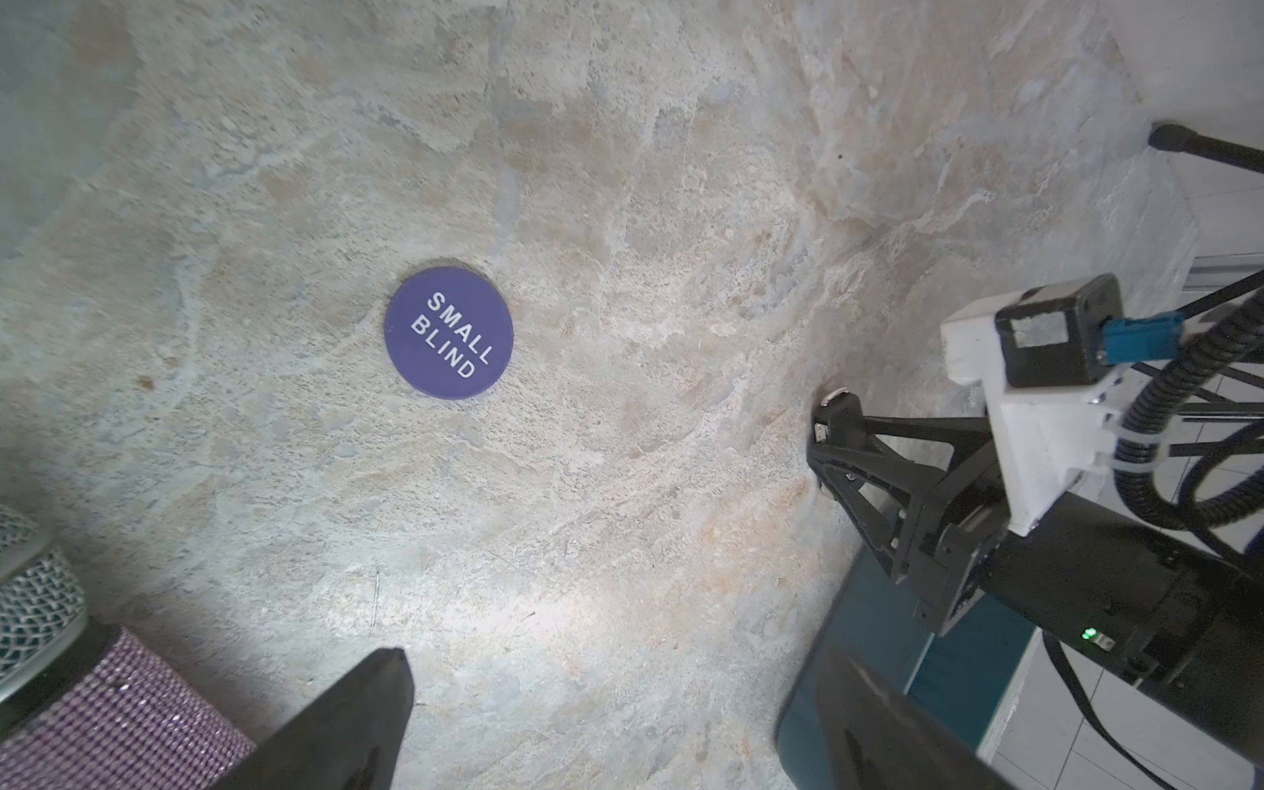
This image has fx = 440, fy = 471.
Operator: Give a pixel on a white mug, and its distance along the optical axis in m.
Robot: can't see any white mug
Operator: Find a purple disc. Give the pixel, then the depth in m.
Robot: x=447, y=334, 0.168 m
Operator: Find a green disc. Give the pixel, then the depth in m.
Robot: no green disc in view
